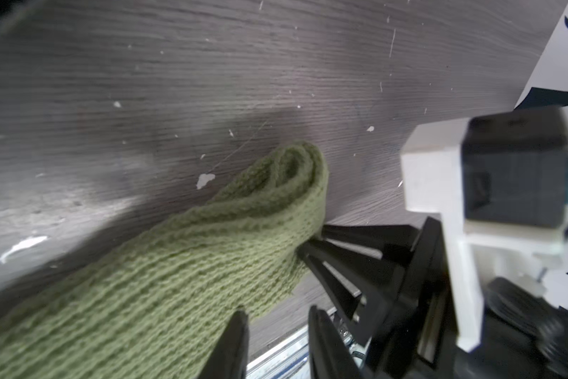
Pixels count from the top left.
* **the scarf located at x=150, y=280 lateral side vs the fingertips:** left
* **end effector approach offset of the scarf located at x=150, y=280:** 2.2 cm
